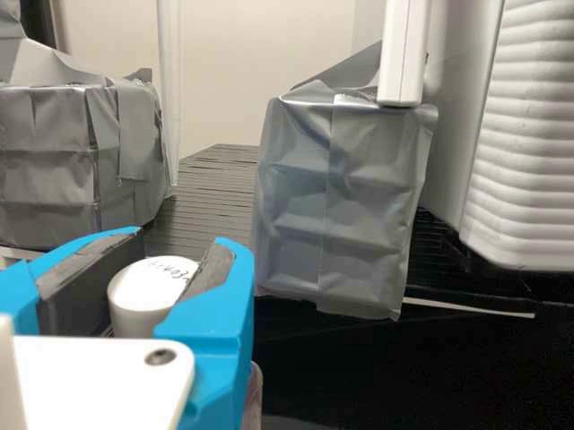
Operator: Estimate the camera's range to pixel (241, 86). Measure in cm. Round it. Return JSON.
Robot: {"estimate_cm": 86}
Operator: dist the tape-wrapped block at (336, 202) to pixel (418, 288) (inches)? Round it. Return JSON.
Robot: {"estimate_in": 3}
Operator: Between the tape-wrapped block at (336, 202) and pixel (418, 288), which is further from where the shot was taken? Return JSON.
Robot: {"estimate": "pixel (418, 288)"}
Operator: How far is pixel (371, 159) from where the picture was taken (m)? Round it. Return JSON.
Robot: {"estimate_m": 0.20}
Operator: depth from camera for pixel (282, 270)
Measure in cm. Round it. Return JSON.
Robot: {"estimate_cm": 23}
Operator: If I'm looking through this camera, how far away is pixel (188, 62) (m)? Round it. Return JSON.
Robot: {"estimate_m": 0.87}
